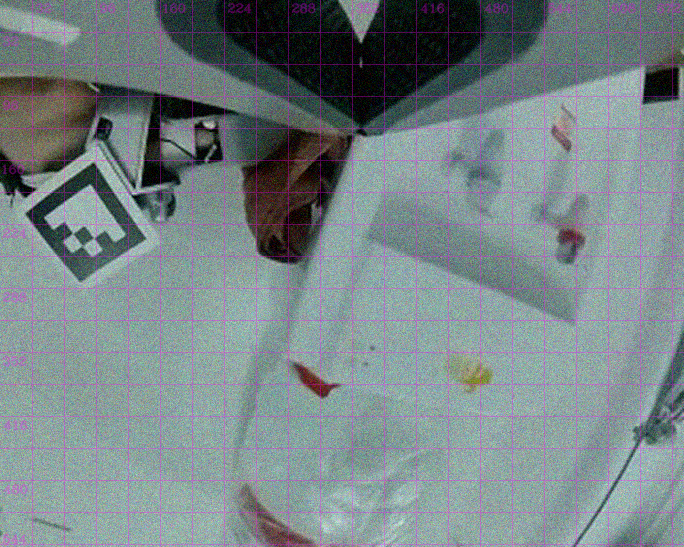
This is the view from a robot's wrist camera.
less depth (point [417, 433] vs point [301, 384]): point [417, 433]
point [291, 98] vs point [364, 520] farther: point [364, 520]
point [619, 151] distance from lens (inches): 10.5
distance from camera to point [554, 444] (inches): 22.7
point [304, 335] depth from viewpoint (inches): 7.9
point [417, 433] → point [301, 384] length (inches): 5.3
